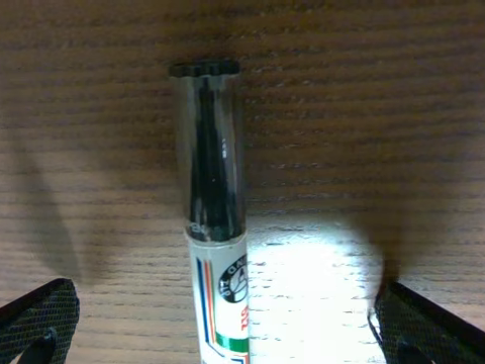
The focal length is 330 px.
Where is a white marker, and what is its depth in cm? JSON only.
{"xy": [204, 80], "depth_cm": 6.5}
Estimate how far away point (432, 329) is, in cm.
7.1
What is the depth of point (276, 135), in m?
0.077
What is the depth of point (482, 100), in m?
0.070
